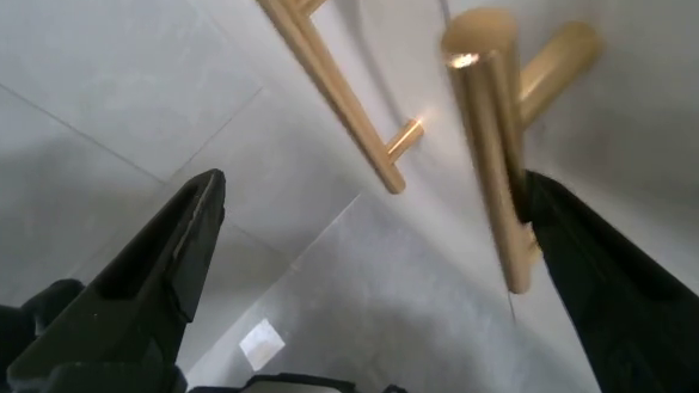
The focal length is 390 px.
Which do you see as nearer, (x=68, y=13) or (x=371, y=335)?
(x=68, y=13)

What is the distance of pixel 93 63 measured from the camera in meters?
0.478

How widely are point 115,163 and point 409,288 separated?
1.749ft

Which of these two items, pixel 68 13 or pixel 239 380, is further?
pixel 239 380

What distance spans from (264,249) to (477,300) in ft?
1.478

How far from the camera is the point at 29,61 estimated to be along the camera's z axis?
0.441 meters

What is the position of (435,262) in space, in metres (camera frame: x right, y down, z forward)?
(0.159, 0.121, 0.725)

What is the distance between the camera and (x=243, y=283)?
2.898 ft

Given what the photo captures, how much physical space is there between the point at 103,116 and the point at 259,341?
1.904 feet

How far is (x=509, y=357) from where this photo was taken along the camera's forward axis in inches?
24.16

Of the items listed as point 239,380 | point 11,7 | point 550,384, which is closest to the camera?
point 11,7

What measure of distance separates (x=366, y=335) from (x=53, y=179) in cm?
56.7

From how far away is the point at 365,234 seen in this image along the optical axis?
815mm

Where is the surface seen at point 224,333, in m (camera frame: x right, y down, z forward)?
(-0.302, 0.331, 0.936)

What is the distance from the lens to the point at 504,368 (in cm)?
61.1

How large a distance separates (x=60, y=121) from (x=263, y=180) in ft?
1.090

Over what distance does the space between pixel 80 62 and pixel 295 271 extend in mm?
572

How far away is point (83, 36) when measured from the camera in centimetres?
45.4

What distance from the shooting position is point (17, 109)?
1.519ft

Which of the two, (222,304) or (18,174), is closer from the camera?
(18,174)

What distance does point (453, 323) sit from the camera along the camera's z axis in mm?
670

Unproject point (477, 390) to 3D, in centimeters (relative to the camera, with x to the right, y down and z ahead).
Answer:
(20.2, 30.6, 61.9)

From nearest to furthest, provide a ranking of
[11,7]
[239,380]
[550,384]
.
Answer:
[11,7], [550,384], [239,380]
